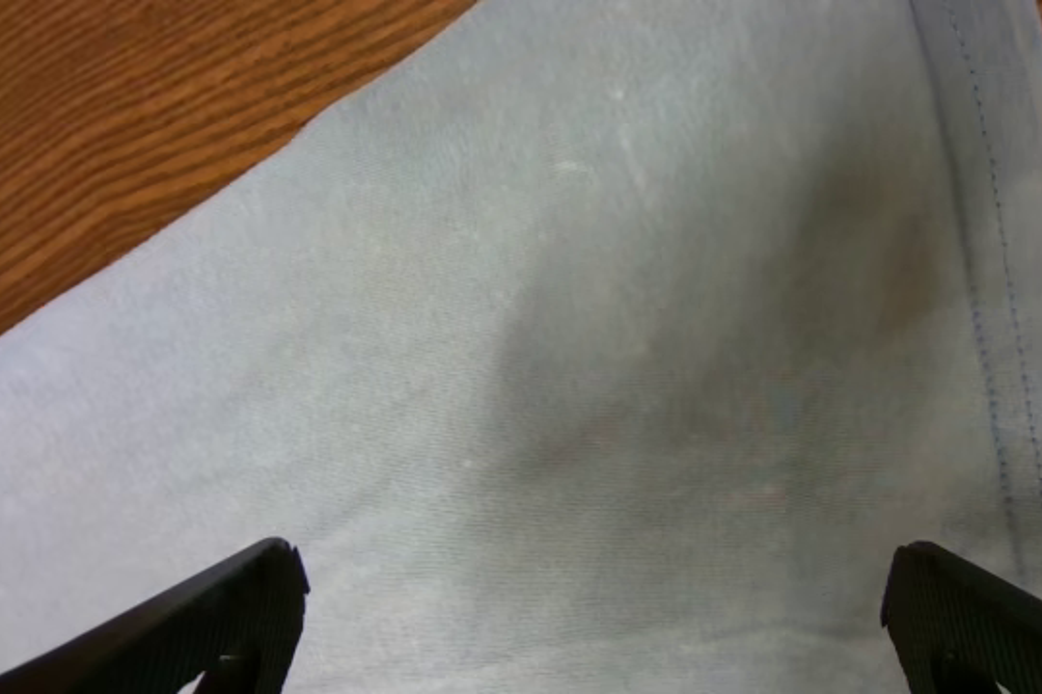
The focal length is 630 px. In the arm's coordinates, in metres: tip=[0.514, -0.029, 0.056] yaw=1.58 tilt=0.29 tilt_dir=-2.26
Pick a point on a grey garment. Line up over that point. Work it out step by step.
Grey garment: at (635, 330)
Where the gripper would land: (649, 433)
Gap right in the image ≈ -0.004 m
Gap up in the image ≈ 0.025 m
Image right, in the arm's axes = (cos(yaw), sin(yaw)) = (cos(1.58), sin(1.58)) = (-0.009, 1.000)
Image up, in the arm's axes = (-sin(yaw), cos(yaw)) = (-1.000, -0.009)
Move = gap right * image right + gap up * image up = -0.004 * (-0.009, 1.000) + 0.025 * (-1.000, -0.009) = (-0.025, -0.004) m
New position = tip + move = (0.514, -0.029) + (-0.025, -0.004) = (0.489, -0.033) m
Distance to move = sqrt((-0.025)^2 + (-0.004)^2) = 0.025 m
Lined up before moving (within 0.02 m)? 0.025 >= 0.02, so no
